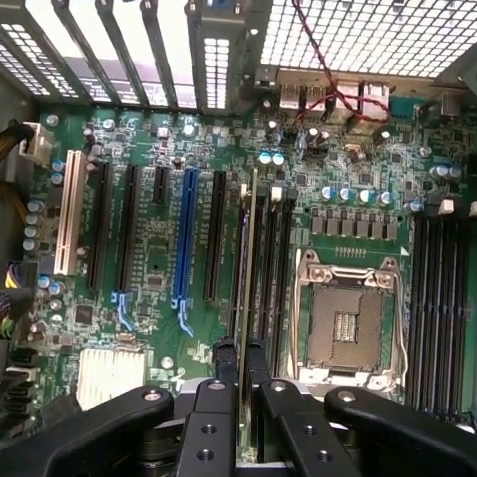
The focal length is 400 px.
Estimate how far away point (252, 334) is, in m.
0.270
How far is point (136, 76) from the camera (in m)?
0.237
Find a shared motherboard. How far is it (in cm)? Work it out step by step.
Location: (182, 232)
Edge pixels: (25, 251), (475, 254)
Size in pixels = sqrt((475 - 25)^2 + (254 - 251)^2) = 450 px
Physical size: about 31.7 cm
Depth = focal length * physical size / size in pixels = 400 * 31.7 / 450 = 28.2 cm
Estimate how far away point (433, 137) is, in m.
0.281
